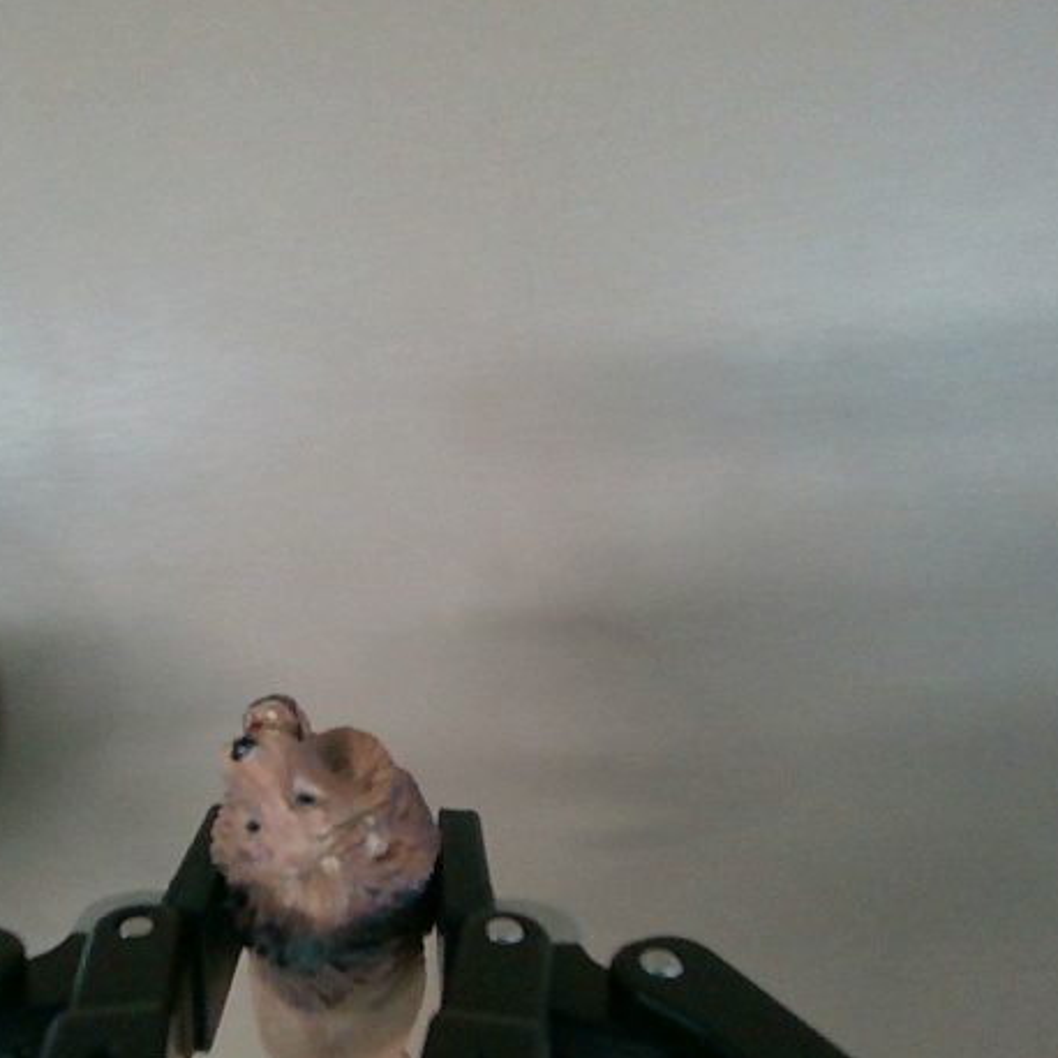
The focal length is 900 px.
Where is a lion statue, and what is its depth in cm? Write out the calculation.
Location: (326, 853)
Opposite edges: (236, 898), (423, 898)
Size in pixels = 423 - 236 = 187 px
Real size: about 2.7 cm
Distance = focal length * real size / size in pixels = 900 * 2.7 / 187 = 13.0 cm
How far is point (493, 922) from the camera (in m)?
0.120
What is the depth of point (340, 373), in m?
0.282
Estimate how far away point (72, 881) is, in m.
0.318
